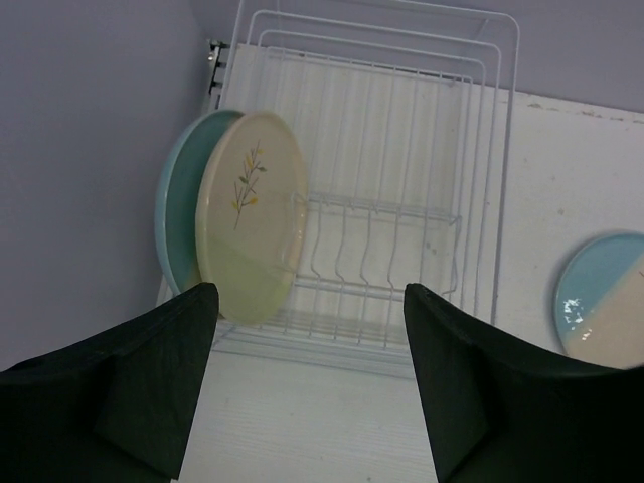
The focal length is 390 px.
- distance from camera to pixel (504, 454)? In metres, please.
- Maybe 0.070 metres.
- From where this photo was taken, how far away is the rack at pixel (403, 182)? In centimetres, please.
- Looks like 51.3 centimetres.
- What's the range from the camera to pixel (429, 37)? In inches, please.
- 18.5 inches from the camera.
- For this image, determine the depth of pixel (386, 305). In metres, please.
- Roughly 0.492 metres.
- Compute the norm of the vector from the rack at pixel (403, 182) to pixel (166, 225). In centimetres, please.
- ~31.6 centimetres
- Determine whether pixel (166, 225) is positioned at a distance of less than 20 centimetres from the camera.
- no
